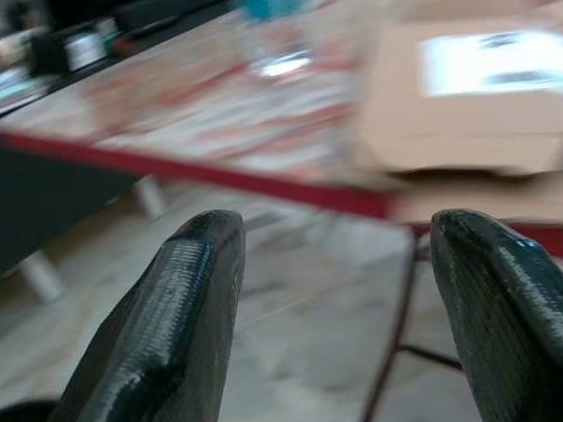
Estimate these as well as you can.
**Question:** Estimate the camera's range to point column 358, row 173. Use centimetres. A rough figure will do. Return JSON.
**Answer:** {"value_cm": 20}

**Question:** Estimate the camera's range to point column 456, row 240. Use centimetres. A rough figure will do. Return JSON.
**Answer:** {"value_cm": 8}

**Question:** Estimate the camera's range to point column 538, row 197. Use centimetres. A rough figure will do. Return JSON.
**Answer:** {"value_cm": 17}

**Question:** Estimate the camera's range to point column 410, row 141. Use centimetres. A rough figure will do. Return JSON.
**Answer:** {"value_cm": 21}

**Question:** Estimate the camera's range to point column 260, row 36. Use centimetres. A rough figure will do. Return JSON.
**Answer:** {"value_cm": 34}

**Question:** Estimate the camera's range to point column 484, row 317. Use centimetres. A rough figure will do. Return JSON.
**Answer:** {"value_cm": 7}

